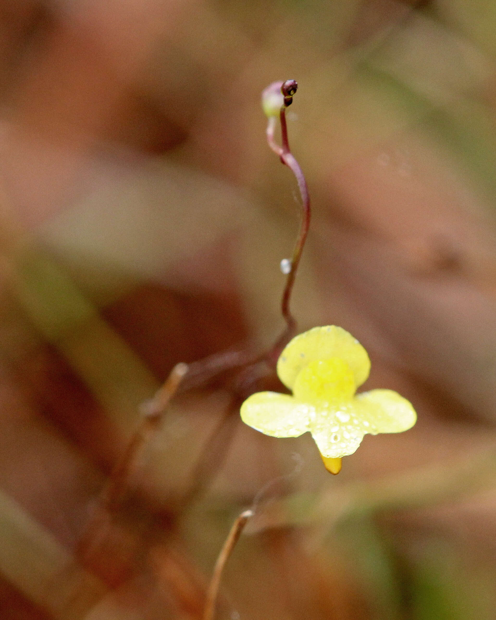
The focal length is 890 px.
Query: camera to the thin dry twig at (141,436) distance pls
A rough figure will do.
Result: 6 centimeters.
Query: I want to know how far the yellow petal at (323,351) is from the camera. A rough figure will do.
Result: 5 centimeters.
